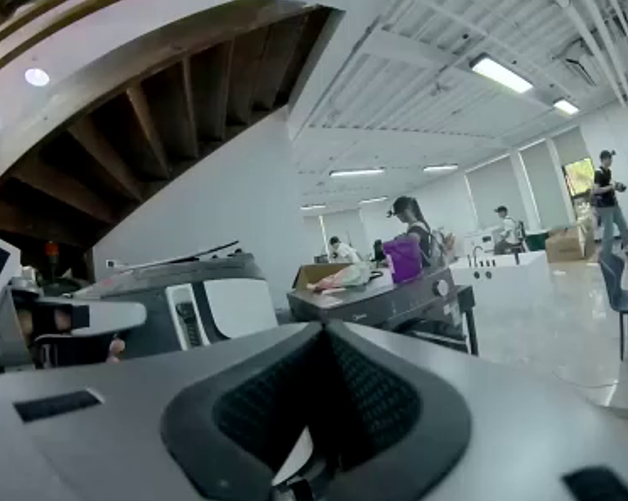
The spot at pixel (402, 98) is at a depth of 258.4 cm.
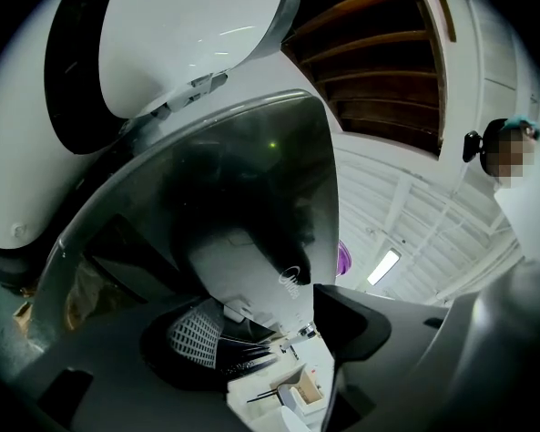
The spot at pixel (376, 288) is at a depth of 253.1 cm.
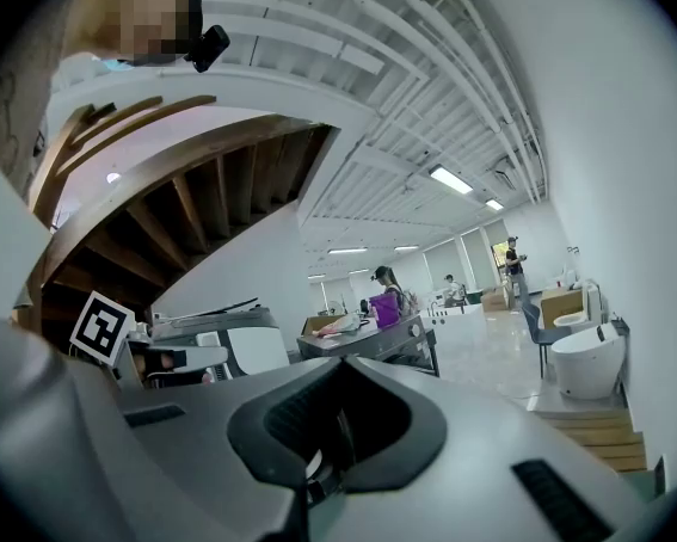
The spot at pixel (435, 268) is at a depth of 448.0 cm.
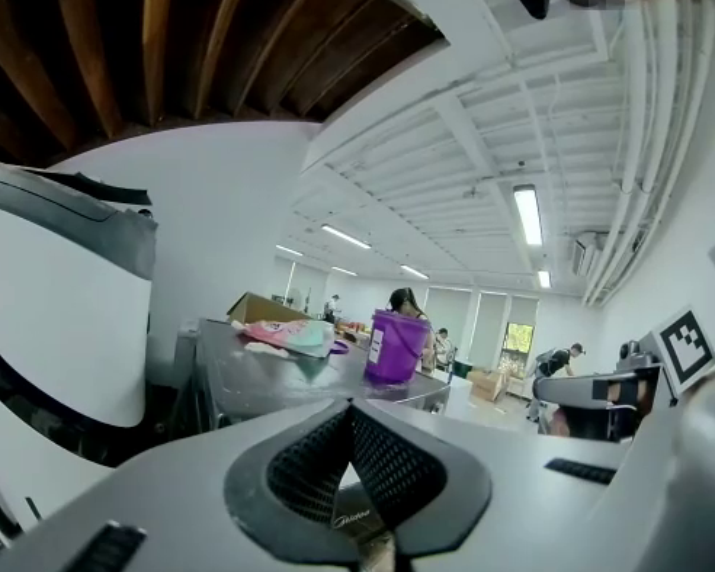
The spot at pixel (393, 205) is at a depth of 314.2 cm.
